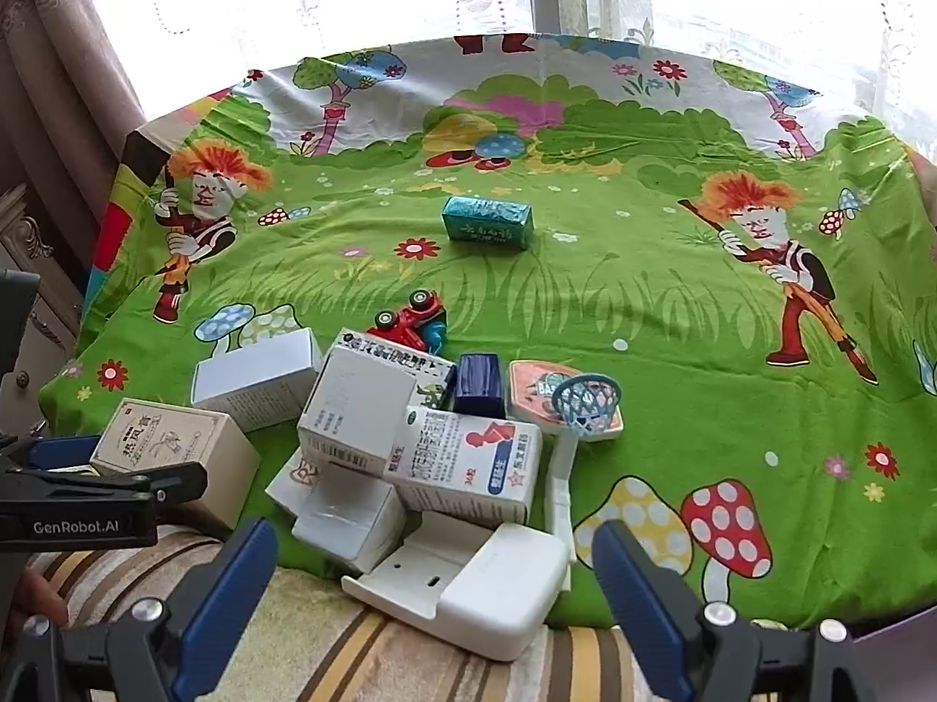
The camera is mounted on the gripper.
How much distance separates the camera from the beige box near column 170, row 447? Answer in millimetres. Roughly 214 millimetres.
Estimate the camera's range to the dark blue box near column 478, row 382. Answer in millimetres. 211 millimetres from the camera.
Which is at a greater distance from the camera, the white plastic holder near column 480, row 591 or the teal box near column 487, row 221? The farther one is the teal box.
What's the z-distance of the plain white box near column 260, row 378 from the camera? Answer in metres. Roughly 0.246 metres from the viewpoint.
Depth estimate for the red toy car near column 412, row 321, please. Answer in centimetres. I'd estimate 26.9 centimetres.
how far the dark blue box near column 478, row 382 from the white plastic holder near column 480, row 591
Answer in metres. It's about 0.099 metres.
